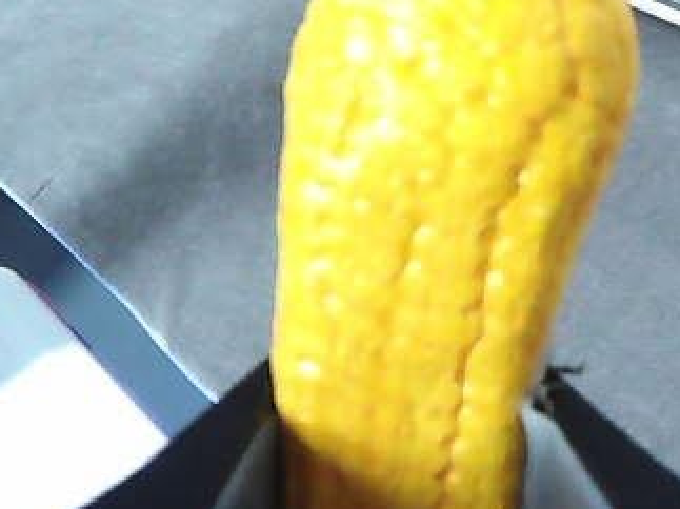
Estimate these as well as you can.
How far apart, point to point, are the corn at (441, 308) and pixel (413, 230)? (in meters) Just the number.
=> 0.009
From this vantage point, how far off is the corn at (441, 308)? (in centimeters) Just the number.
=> 10.0
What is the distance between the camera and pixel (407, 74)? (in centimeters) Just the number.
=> 9.3
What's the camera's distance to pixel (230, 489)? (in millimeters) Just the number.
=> 97
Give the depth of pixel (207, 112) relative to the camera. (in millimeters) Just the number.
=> 566
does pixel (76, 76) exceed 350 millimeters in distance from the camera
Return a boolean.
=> True
